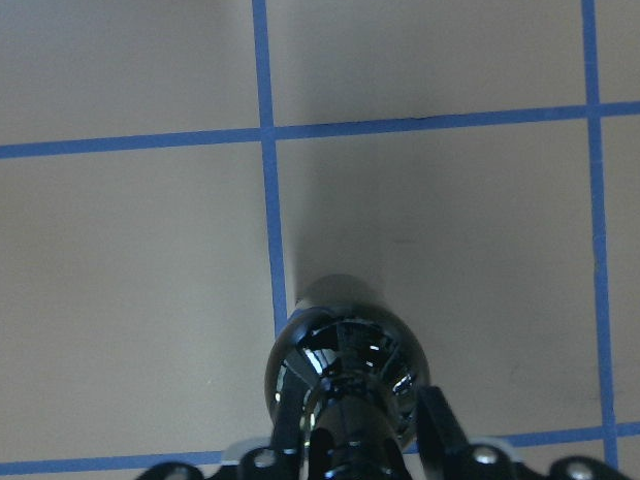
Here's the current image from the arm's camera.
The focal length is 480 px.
the point at x=542, y=377 distance to camera (centimeters)	36
the point at x=598, y=462 depth estimate (centimeters)	11
the point at x=476, y=226 depth (from camera) (centimeters)	35
